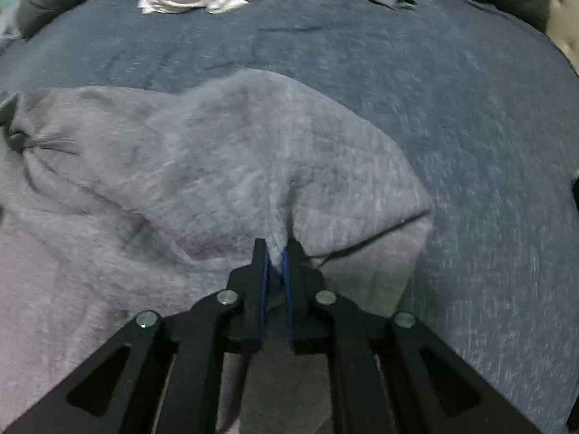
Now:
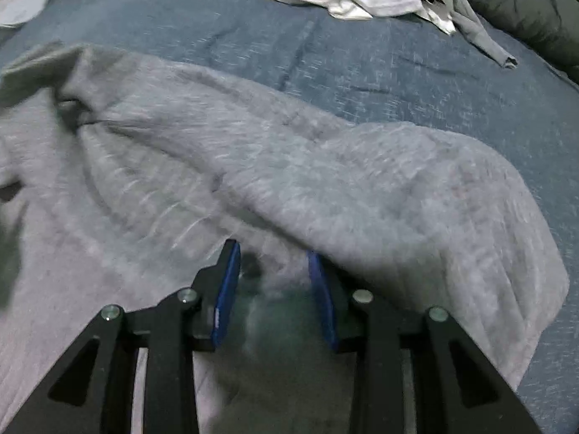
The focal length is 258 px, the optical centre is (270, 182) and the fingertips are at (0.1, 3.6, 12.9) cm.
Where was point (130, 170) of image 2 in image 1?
[53, 172]
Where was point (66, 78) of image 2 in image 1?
[12, 118]
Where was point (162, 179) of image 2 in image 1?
[70, 173]
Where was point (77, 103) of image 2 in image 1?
[21, 134]
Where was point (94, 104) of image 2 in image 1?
[29, 131]
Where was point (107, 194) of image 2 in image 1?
[47, 195]
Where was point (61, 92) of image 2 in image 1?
[10, 128]
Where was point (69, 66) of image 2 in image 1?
[13, 109]
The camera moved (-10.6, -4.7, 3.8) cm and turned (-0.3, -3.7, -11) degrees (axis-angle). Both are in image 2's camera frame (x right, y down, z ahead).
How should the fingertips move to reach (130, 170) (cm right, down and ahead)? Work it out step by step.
Match in image 1: (53, 172)
Lens distortion: too large to triangulate
Depth by eye ≈ 15.9 cm
Right of the camera ≈ -9.7 cm
Down from the camera ≈ -0.9 cm
From the fingertips = (right, down, depth) − fingertips = (-9.7, -0.9, 15.9) − (0.1, 3.6, 12.9) = (-9.8, -4.5, 3.0) cm
Would the fingertips close on that exact spot? no
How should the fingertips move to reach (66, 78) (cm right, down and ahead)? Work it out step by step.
Match in image 1: (12, 118)
Lens distortion: too large to triangulate
Depth by eye ≈ 17.9 cm
Right of the camera ≈ -20.1 cm
Down from the camera ≈ -10.3 cm
From the fingertips = (right, down, depth) − fingertips = (-20.1, -10.3, 17.9) − (0.1, 3.6, 12.9) = (-20.2, -13.9, 5.0) cm
Would the fingertips close on that exact spot? no
